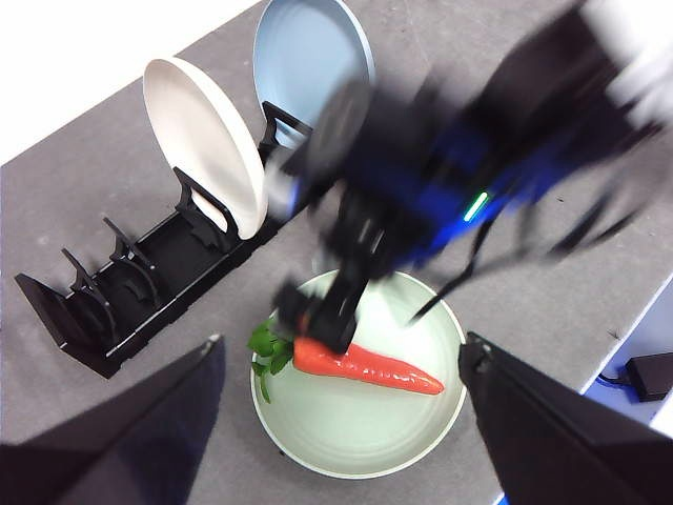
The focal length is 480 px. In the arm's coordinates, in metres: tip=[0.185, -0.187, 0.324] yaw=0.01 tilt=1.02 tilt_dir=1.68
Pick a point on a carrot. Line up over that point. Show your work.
Carrot: pixel (311, 357)
Spot straight below the gripper: below the image
Offset right in the image ≈ -0.074 m
Offset up in the image ≈ 0.129 m
Image right, in the arm's axes = (cos(yaw), sin(yaw)) = (cos(0.01), sin(0.01)) = (1.000, 0.010)
Image up, in the arm's axes = (-sin(yaw), cos(yaw)) = (-0.010, 1.000)
Move = offset right · image right + offset up · image up = -0.074 · (1.000, 0.010) + 0.129 · (-0.010, 1.000) = (-0.075, 0.128) m
Target = tip + move = (0.185, -0.187) + (-0.075, 0.128) = (0.110, -0.059) m
Distance to move = √((-0.075)² + 0.128²) = 0.148 m
Lined up already (within 0.02 m)? 0.148 ≥ 0.02, so no
